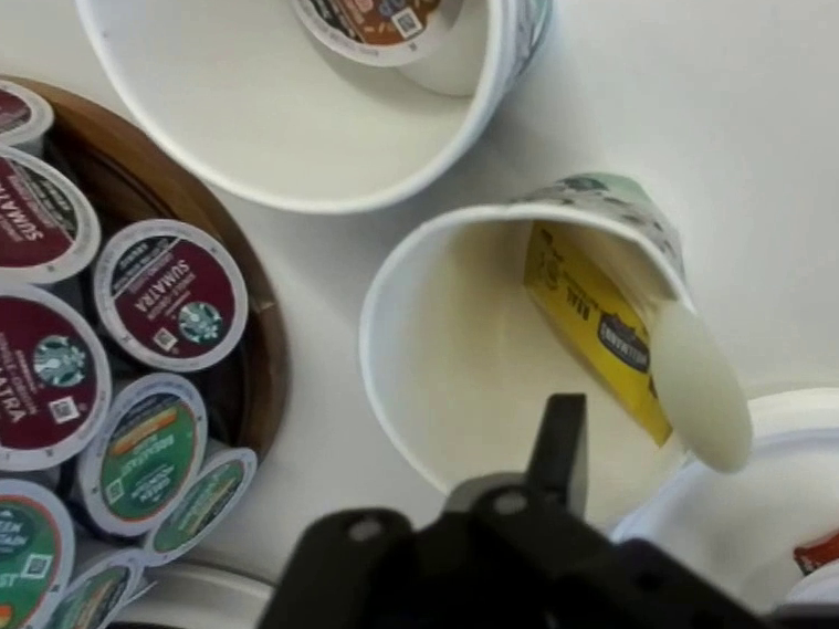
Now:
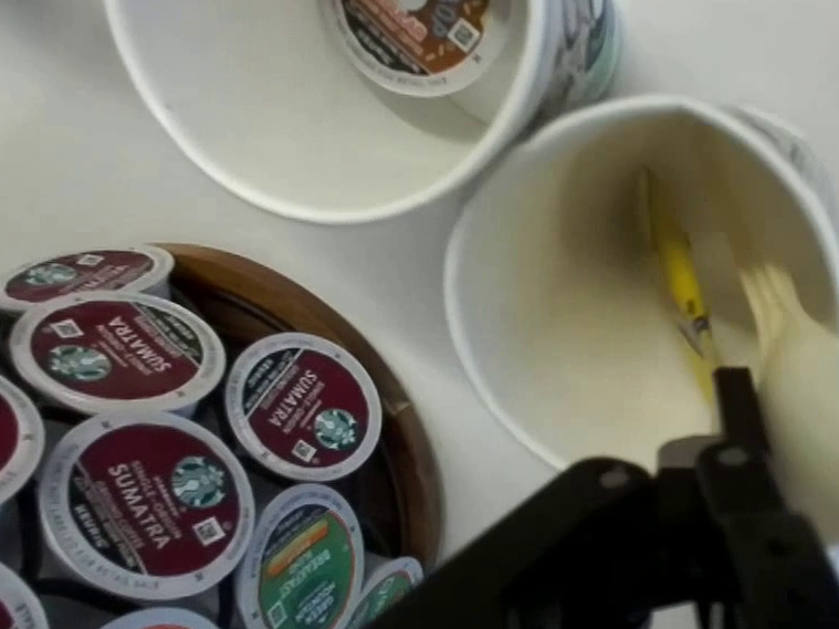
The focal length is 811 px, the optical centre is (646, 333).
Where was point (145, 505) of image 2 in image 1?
[4, 378]
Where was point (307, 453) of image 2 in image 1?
[168, 342]
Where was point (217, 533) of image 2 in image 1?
[71, 412]
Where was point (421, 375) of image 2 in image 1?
[291, 279]
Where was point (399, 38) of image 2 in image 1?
[344, 1]
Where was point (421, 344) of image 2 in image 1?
[298, 250]
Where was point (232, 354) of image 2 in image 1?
[107, 232]
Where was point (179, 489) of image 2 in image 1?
[40, 365]
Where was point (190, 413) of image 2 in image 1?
[57, 288]
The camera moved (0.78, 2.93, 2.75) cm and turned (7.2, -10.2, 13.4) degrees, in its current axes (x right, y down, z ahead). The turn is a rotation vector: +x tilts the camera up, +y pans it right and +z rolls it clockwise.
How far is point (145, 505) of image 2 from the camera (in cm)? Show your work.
Same point in image 1: (4, 378)
Lens distortion: small
Without the rotation = (4, 378) rotated by (-7.2, 10.2, -13.4) degrees = (234, 590)
Disparity in x = 234 - 145 = 89 px
Pixels from centre = 234 - 646 = -412 px
Depth = (focal length * move right - pixels from centre * move ahead) / disparity = (811 * 0.78 - (-412) * 2.75) / 89 = (632.58 - (-1133)) / 89 = 1765.58 / 89 = 19.8 cm
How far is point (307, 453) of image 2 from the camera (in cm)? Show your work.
Same point in image 1: (168, 342)
Lens distortion: small
Without the rotation = (168, 342) rotated by (-7.2, 10.2, -13.4) degrees = (364, 527)
Disparity in y = 527 - 453 = 74 px
Pixels from centre = 527 - 333 = 194 px
Depth = (focal length * move down - pixels from centre * move ahead) / disparity = (811 * 2.93 - 194 * 2.75) / 74 = (2376.23 - 533.5) / 74 = 1842.73 / 74 = 24.9 cm
